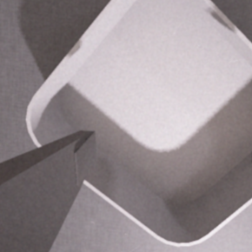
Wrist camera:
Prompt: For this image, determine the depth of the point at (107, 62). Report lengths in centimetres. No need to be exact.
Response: about 18cm

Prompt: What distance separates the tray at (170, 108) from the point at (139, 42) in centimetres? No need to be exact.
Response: about 6cm

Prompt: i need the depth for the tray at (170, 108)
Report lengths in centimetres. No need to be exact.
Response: about 19cm

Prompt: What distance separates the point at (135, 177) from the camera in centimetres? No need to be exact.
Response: about 22cm

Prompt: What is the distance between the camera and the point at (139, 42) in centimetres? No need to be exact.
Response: about 17cm

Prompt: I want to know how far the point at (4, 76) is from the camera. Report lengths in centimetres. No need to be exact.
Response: about 21cm

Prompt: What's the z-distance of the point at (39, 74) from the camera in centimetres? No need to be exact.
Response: about 20cm

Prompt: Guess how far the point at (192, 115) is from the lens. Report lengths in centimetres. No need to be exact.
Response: about 19cm

